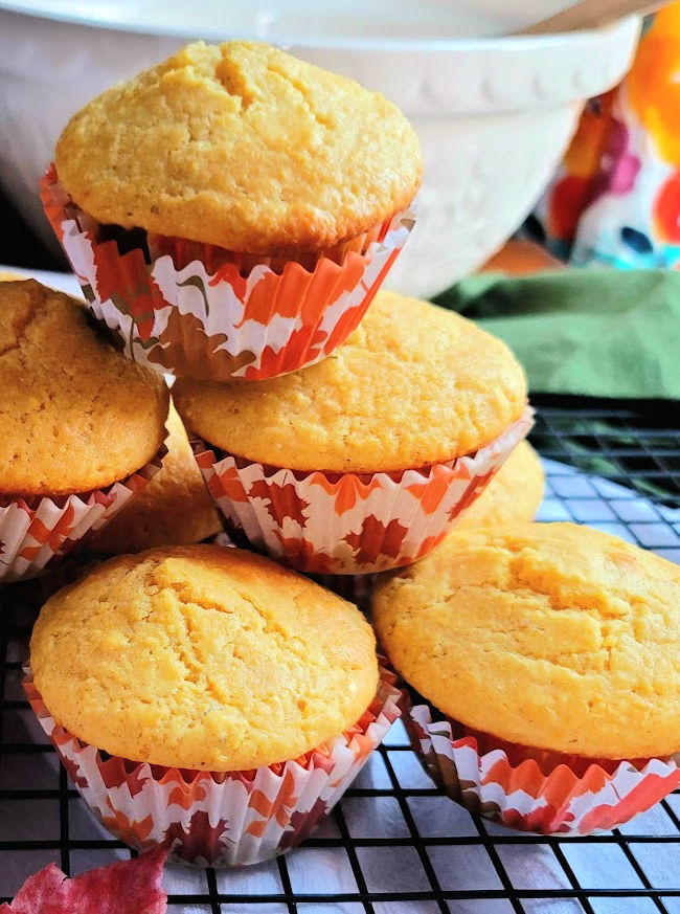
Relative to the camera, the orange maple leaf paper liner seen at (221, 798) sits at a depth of 11.5 inches.
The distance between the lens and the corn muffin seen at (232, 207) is 11.2 inches.
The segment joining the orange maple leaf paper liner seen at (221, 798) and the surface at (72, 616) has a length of 1.9 inches.
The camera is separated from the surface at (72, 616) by 12.0 inches.
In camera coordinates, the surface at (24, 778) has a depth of 12.8 inches.
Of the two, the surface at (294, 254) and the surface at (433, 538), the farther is the surface at (433, 538).
